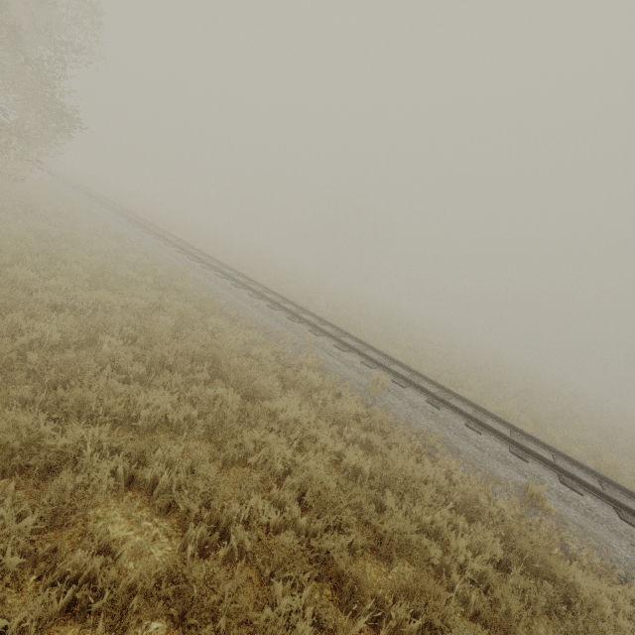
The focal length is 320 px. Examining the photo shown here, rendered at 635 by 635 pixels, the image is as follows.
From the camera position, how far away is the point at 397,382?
9125 mm

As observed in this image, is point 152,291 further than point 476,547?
Yes

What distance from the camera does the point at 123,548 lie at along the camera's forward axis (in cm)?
273

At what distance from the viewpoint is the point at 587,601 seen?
4.17 m

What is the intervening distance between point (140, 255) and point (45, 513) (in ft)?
35.5

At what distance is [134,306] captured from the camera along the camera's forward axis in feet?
25.7

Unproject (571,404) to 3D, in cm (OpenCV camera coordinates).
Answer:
(1820, 623, 2280)

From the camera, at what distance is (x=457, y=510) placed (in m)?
5.51

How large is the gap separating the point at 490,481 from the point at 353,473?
3123 millimetres

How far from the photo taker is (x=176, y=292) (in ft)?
33.3

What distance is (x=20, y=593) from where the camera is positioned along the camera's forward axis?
7.88ft

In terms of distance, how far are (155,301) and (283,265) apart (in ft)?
88.1

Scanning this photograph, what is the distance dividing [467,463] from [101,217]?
19359mm

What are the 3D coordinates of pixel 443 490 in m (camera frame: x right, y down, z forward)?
(2.23, 3.08, 5.65)

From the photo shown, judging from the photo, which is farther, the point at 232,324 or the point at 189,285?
the point at 189,285

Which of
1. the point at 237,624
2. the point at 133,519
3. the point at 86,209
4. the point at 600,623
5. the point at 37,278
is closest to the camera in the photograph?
the point at 237,624

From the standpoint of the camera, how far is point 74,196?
1978cm

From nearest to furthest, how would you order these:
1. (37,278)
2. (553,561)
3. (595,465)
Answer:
1. (553,561)
2. (37,278)
3. (595,465)

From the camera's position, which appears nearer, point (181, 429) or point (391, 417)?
point (181, 429)

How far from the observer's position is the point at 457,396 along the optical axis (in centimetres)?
1006

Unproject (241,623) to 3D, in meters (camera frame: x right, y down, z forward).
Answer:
(-0.67, 2.69, 2.79)
